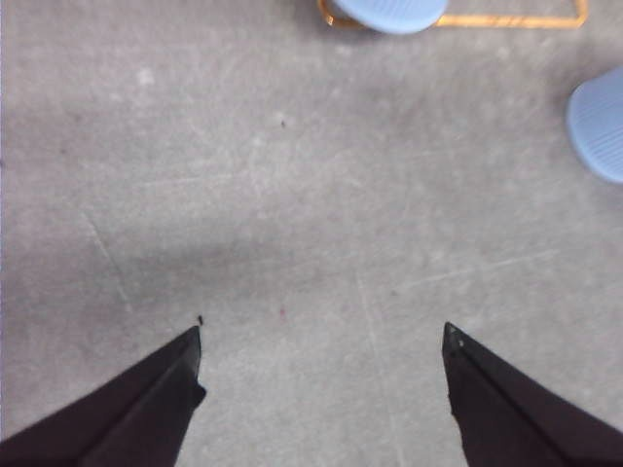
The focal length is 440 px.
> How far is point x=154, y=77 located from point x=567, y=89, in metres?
The estimated distance from point x=567, y=89 to point x=154, y=77 is 0.301 meters.
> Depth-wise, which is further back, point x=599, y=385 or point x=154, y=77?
Comparing how far point x=599, y=385 and point x=154, y=77 are from the camera, the farther is point x=599, y=385.
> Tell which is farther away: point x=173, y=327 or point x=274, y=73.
Of point x=173, y=327 and point x=274, y=73, the more remote from the camera is point x=274, y=73.
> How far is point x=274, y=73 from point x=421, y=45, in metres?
The distance of point x=274, y=73 from point x=421, y=45 is about 0.112 meters.
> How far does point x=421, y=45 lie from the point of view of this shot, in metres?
The camera sees point x=421, y=45 at a depth of 0.314 meters.
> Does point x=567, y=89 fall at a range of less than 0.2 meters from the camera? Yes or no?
no
